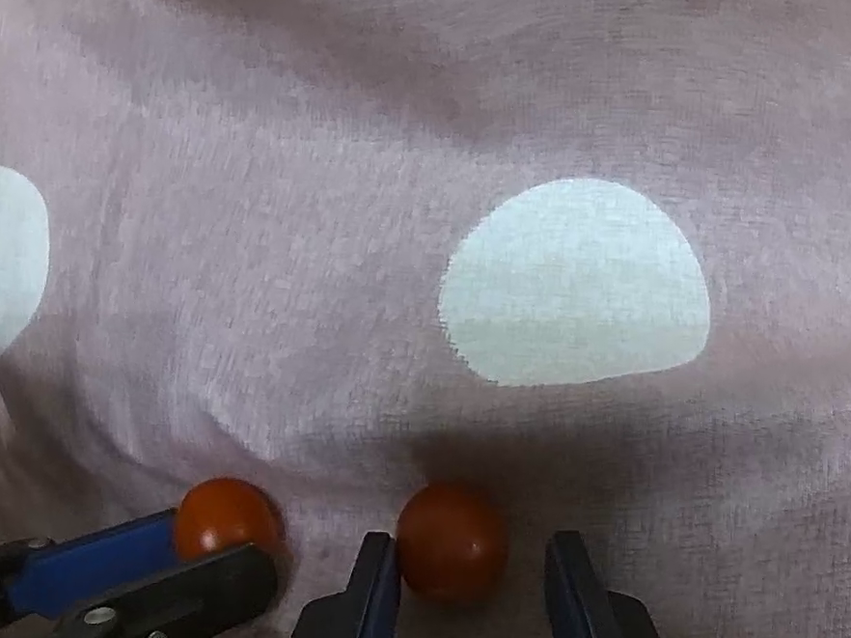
**Question:** How wide should I open the fingers to get around the small red tomato seen at column 451, row 537? Tell me briefly.
**Answer:** Approximately 23 mm.

**Question:** Given the small red tomato seen at column 451, row 537 and the cloth seen at column 728, row 153, return the one closer to the camera. Tell me briefly.
**Answer:** Closer: the small red tomato

